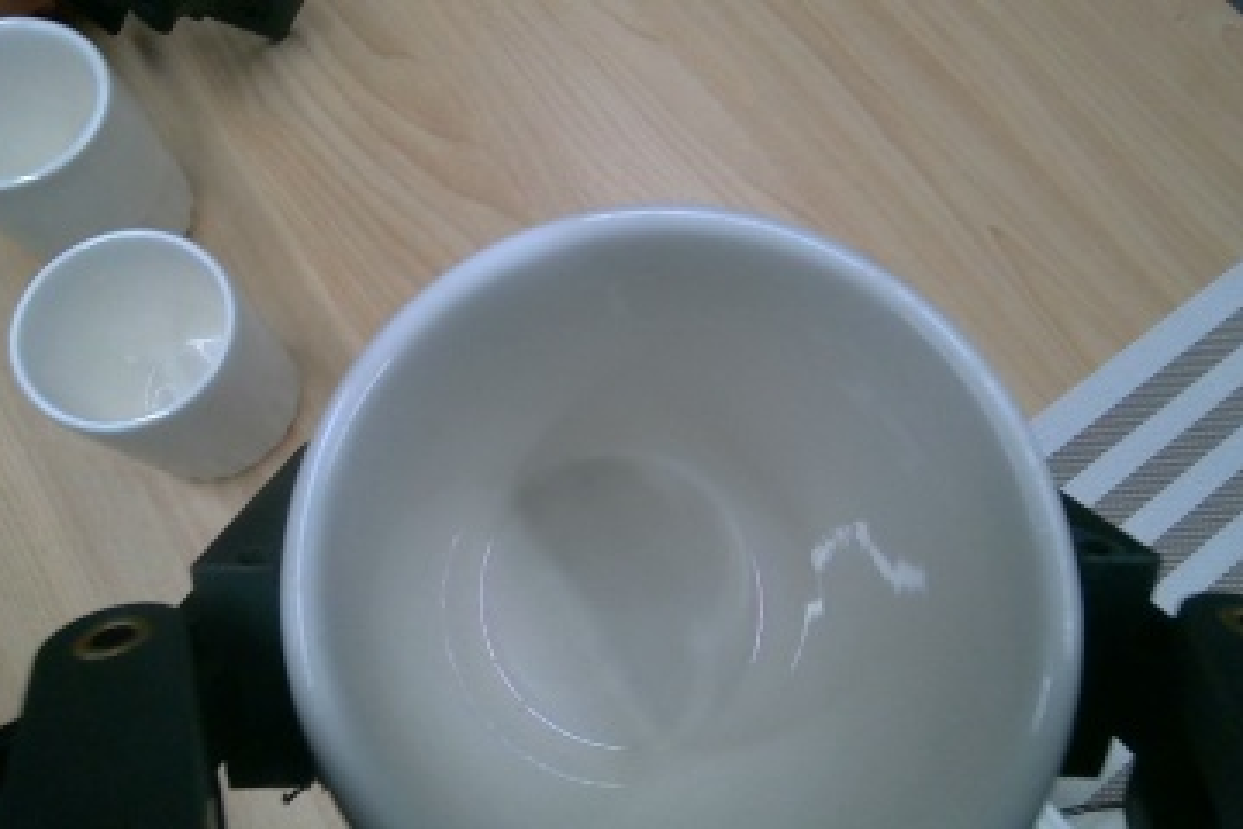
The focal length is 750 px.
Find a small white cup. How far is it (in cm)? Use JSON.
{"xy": [150, 357], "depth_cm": 25.6}
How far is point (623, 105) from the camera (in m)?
0.321
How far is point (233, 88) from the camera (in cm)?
31.4
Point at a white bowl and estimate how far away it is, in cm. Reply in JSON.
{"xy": [681, 571], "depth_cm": 10.1}
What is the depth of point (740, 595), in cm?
9.8
